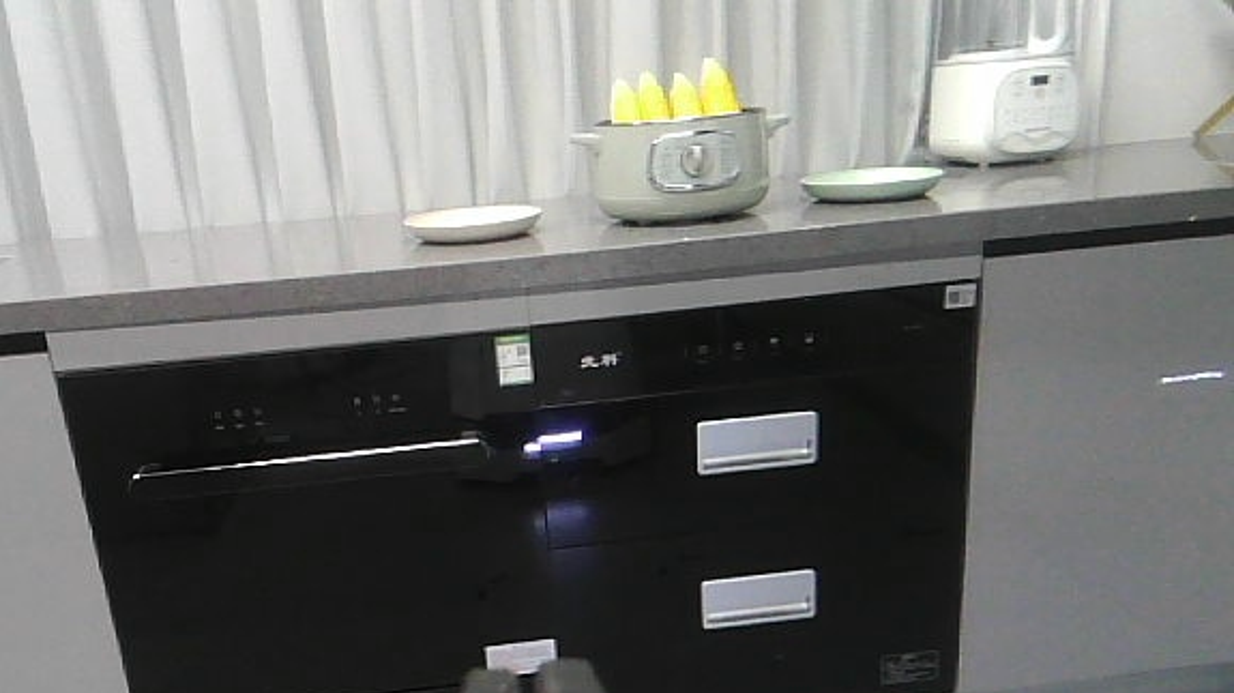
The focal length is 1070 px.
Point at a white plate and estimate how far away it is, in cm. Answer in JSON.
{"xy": [496, 219], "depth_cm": 143.1}
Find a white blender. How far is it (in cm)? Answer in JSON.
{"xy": [1003, 86], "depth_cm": 170.4}
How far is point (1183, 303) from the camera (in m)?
1.41
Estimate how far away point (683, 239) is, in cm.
133.8
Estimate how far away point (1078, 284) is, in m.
1.39
